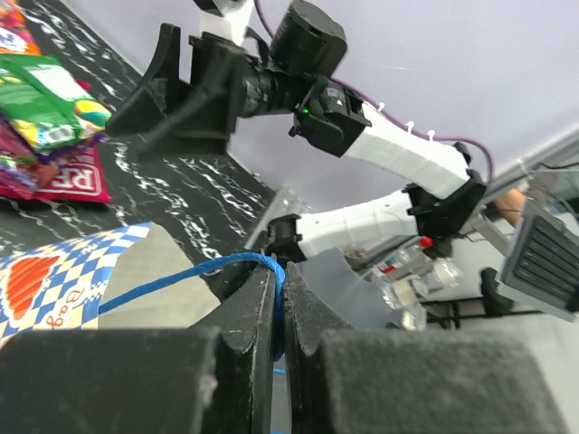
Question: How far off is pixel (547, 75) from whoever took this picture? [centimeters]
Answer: 62.0

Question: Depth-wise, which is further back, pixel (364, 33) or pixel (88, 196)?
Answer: pixel (364, 33)

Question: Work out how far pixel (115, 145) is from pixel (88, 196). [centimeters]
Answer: 15.3

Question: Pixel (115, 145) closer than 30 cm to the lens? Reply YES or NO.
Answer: NO

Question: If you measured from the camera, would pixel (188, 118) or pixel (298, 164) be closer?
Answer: pixel (188, 118)

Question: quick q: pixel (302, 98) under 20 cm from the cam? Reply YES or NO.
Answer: NO

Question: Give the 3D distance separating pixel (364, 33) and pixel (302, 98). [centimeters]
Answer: 36.7

